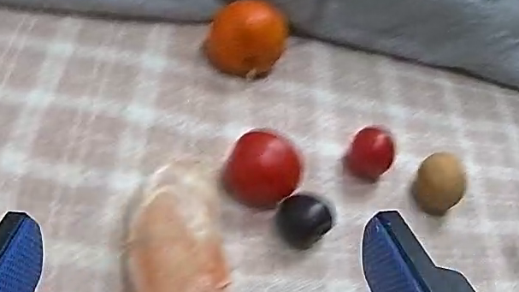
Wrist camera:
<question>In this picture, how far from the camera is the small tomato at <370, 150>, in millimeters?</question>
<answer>246 mm.</answer>
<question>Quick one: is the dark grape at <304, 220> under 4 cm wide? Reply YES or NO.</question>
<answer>YES.</answer>
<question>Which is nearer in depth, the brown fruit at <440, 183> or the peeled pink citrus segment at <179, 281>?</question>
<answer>The peeled pink citrus segment.</answer>
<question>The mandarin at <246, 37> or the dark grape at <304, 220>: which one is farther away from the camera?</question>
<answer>The mandarin.</answer>
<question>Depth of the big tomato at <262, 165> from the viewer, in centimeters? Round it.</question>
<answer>22 cm.</answer>
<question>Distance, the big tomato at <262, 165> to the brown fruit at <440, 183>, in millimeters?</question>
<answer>96 mm.</answer>
